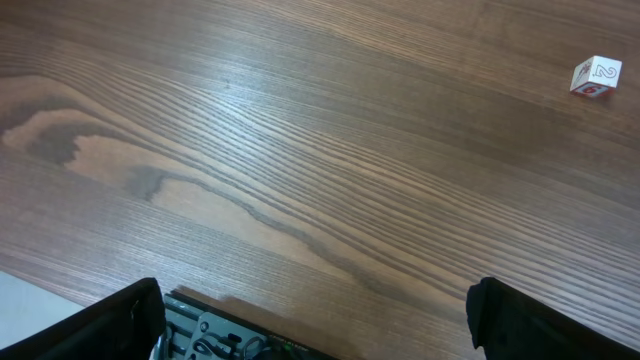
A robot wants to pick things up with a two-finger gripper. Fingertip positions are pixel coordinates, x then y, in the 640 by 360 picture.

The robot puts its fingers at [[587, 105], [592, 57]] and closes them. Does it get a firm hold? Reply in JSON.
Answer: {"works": true}

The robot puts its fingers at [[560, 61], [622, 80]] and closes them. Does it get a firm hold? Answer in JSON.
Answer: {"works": true}

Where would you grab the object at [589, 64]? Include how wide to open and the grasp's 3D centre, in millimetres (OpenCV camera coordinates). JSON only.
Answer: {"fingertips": [[557, 64], [619, 101]], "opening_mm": 77, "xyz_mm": [304, -112, 365]}

